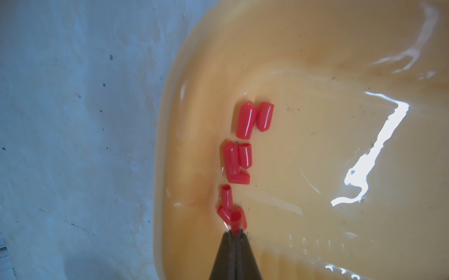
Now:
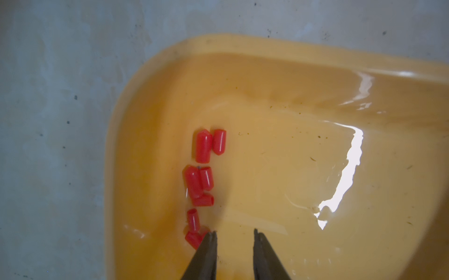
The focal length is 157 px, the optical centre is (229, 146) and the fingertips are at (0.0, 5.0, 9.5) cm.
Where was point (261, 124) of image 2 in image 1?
[318, 99]
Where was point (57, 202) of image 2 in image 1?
[96, 164]
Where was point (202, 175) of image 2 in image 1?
[241, 152]
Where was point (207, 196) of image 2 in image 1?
[243, 175]
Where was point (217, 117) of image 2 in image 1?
[266, 87]
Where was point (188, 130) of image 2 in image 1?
[231, 101]
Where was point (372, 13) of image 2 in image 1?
out of view
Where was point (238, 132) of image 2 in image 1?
[287, 107]
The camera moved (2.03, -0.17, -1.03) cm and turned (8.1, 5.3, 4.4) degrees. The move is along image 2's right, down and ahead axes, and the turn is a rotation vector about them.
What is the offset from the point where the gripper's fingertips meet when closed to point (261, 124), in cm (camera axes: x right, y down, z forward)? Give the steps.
Match in image 1: (318, 99)
Lens distortion: small
Corrected for the turn = (318, 99) rotated by (-8.1, -5.3, -4.4) degrees = (295, 118)
Shift in x = 295 − 261 = 34 px
Pixels from centre = 295 − 229 = 66 px
Depth = (focal length × move right − pixels from centre × move ahead) ÷ shift = (157 × 2.03 − 66 × (-1.03)) ÷ 34 = (318.71 − (-67.98)) ÷ 34 = 386.69 ÷ 34 = 11.4 cm
Right of the camera = (x − centre x) × depth ÷ focal length = (261 − 229) × 11.4 ÷ 157 = 2.3 cm
Down from the camera = (y − centre y) × depth ÷ focal length = (124 − 146) × 11.4 ÷ 157 = -1.6 cm
Offset = (right, down, depth) − fingertips = (2.3, -1.6, 11.4) − (0.0, 5.0, 9.5) = (2.3, -6.6, 1.9) cm
Is that point where the fingertips would close? no
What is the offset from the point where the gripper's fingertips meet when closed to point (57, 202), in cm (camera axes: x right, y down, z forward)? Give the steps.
Match in image 1: (96, 164)
Lens distortion: small
Corrected for the turn = (96, 164) rotated by (-8.1, -5.3, -4.4) degrees = (67, 202)
Shift in x = 67 − 57 = 10 px
Pixels from centre = 67 − 229 = -162 px
Depth = (focal length × move right − pixels from centre × move ahead) ÷ shift = (157 × 2.03 − (-162) × (-1.03)) ÷ 10 = (318.71 − 166.86) ÷ 10 = 151.85 ÷ 10 = 15.2 cm
Right of the camera ≈ -16.7 cm
Down from the camera ≈ 5.0 cm
Offset = (right, down, depth) − fingertips = (-16.7, 5.0, 15.2) − (0.0, 5.0, 9.5) = (-16.7, 0.0, 5.7) cm
Is that point where the fingertips would close? no
